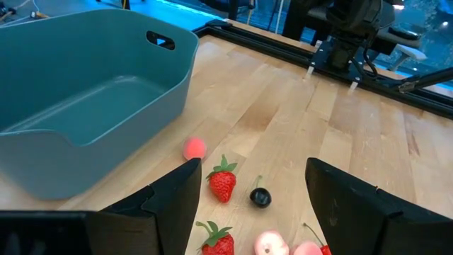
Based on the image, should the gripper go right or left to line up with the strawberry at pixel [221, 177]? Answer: Left.
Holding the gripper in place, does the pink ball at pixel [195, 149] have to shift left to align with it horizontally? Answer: No.
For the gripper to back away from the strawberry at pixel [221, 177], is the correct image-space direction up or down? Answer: Up.
